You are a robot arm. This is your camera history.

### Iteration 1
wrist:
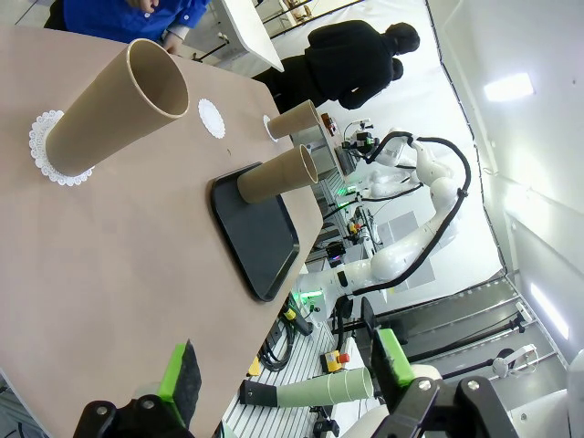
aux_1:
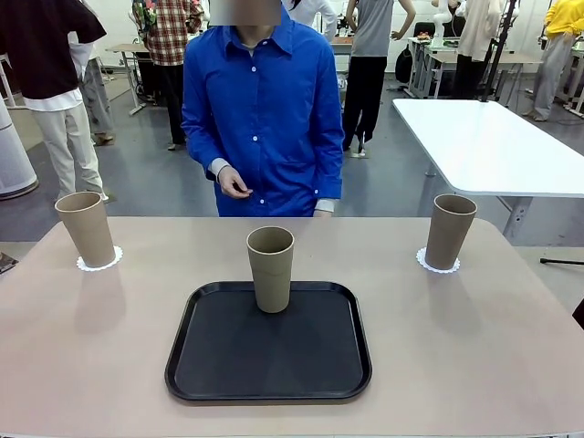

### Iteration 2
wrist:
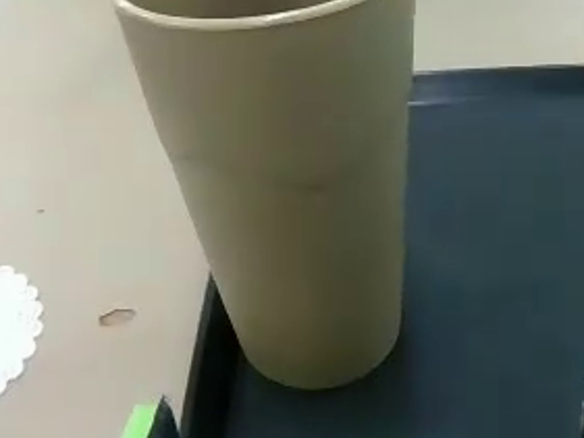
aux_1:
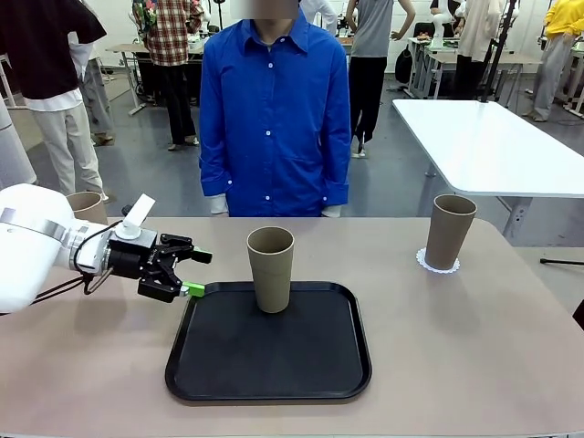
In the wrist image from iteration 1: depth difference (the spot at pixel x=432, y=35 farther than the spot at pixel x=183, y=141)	2129 millimetres
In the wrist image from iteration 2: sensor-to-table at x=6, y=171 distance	425 millimetres
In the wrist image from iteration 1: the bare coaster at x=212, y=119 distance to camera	692 millimetres
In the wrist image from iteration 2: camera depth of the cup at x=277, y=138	192 millimetres
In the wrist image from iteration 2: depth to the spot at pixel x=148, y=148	424 millimetres
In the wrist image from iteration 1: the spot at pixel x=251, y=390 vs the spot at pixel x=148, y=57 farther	the spot at pixel x=251, y=390
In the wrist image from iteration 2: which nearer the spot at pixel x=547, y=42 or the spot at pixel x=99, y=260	the spot at pixel x=99, y=260
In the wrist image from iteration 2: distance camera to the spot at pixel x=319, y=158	199 millimetres
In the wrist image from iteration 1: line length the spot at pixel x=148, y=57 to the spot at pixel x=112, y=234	205 millimetres
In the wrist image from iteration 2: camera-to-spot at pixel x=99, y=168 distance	414 millimetres
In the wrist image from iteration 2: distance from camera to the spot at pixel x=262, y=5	246 millimetres
